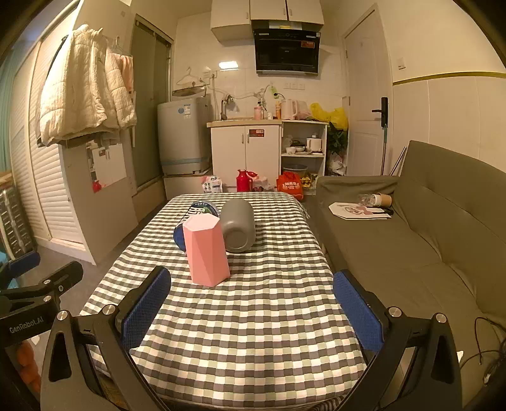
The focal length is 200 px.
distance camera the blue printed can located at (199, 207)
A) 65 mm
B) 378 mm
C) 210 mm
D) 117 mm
B) 378 mm
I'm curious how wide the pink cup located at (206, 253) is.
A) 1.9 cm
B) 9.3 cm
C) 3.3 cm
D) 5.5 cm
D) 5.5 cm
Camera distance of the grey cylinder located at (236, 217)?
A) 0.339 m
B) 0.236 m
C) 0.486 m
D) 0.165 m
A) 0.339 m
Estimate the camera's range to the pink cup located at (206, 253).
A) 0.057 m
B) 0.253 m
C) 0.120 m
B) 0.253 m
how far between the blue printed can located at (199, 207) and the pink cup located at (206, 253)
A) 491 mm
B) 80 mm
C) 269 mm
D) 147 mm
D) 147 mm
